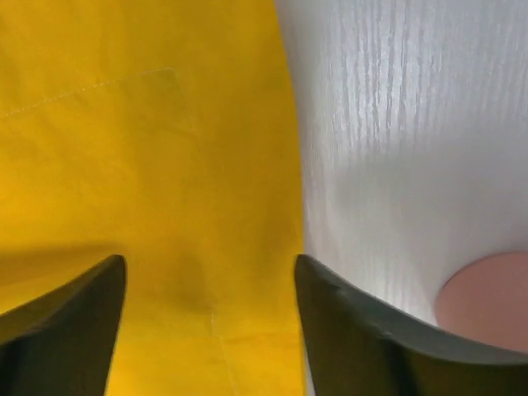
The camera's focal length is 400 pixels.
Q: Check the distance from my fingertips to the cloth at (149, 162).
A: 51 mm.
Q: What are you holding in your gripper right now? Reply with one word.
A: Nothing
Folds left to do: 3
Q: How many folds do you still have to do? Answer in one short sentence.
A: I have 3 folds left to do.
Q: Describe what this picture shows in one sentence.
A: A yellow cloth lies on a pale, grey-white surface, with part of a rounded pinkish object at the right edge and two dark gripper fingers at the bottom.
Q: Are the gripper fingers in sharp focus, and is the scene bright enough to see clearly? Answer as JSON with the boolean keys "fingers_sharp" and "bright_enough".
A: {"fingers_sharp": false, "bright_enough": true}
